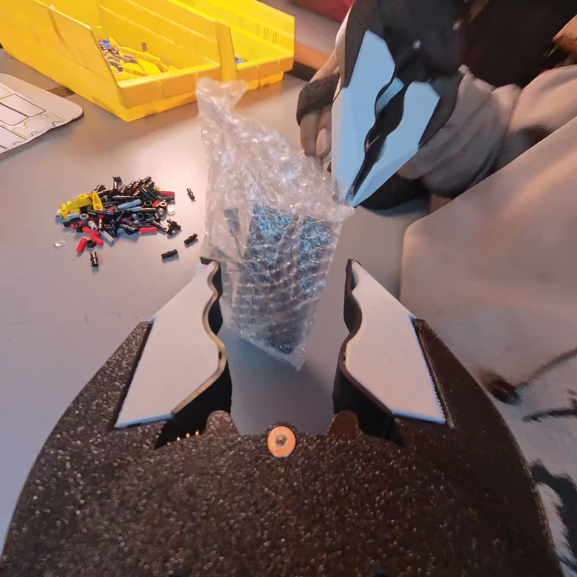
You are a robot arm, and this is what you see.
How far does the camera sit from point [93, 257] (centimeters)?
That's 22.6 centimeters.
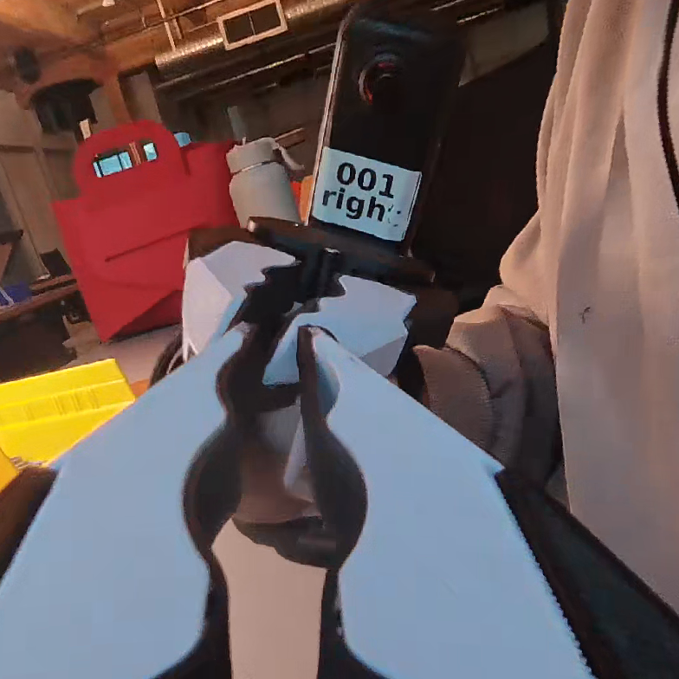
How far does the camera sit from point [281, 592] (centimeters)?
That's 39.7 centimeters.
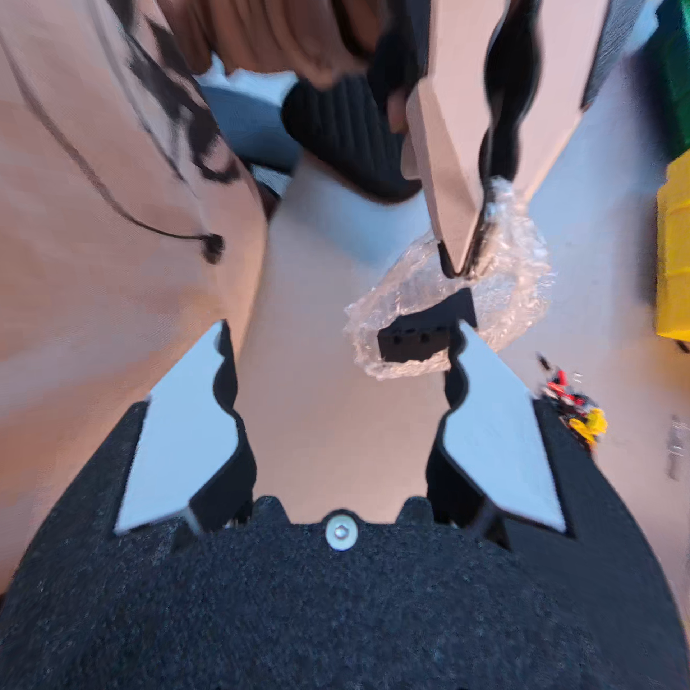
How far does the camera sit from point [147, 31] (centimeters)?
That's 17.6 centimeters.
